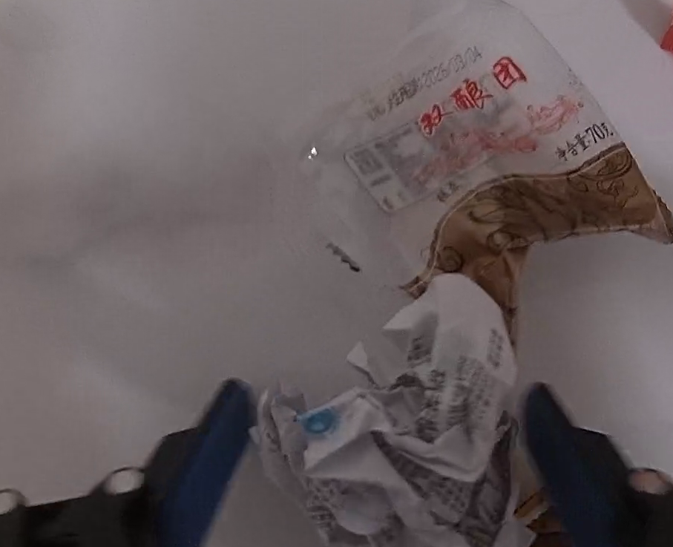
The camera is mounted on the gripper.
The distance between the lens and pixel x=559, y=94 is 115 millimeters.
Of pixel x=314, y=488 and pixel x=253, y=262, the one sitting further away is pixel x=253, y=262.
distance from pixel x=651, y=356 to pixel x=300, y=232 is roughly 122 millimeters
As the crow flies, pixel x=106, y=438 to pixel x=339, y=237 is 95 millimeters.
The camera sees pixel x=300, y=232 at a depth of 138 millimeters.
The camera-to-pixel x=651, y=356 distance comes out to 125 millimeters.
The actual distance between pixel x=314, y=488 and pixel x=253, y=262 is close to 72 millimeters.
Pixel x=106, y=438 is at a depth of 119 millimeters.
